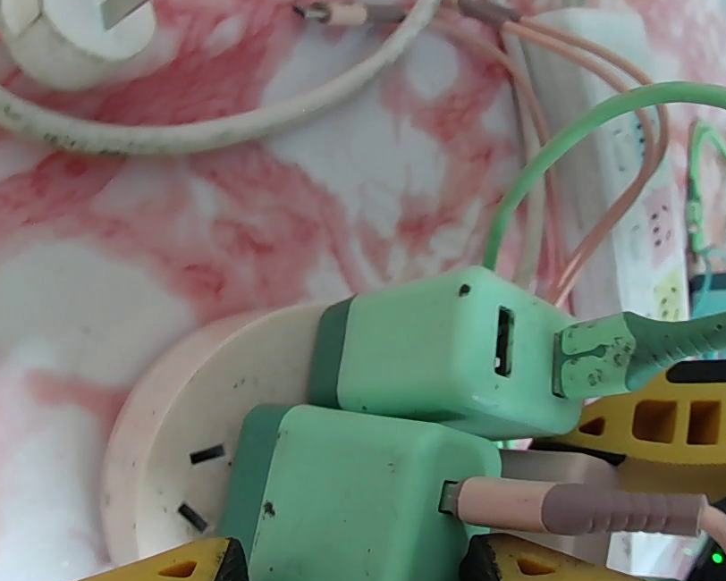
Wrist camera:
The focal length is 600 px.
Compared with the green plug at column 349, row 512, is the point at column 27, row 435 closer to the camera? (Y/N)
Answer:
N
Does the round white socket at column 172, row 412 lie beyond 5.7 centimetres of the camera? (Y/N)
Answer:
Y
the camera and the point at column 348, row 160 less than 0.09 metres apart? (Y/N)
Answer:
N
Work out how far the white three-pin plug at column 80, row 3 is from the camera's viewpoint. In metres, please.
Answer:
0.100 metres
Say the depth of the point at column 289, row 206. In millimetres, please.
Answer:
163 millimetres
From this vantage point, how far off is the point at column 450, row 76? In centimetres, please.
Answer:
20.3 centimetres
